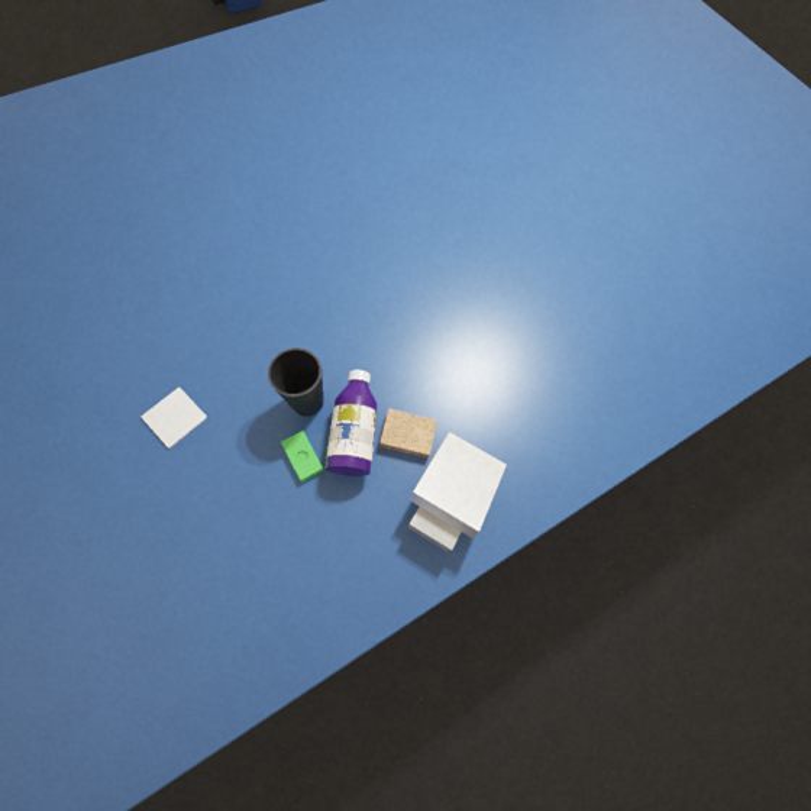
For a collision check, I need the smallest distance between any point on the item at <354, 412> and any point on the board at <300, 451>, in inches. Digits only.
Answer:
0.4
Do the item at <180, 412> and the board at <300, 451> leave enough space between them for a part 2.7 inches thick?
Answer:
Yes.
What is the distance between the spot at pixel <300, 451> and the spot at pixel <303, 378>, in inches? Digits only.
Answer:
4.0
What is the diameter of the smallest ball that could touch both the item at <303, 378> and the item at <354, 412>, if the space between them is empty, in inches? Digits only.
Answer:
0.7
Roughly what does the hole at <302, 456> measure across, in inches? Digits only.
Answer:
0.6
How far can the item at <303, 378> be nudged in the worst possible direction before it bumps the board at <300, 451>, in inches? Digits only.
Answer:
1.0
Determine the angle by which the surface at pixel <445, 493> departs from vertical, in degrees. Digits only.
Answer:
63
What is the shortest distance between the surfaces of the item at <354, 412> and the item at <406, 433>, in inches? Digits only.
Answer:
0.4
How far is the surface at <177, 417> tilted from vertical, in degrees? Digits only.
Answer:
90
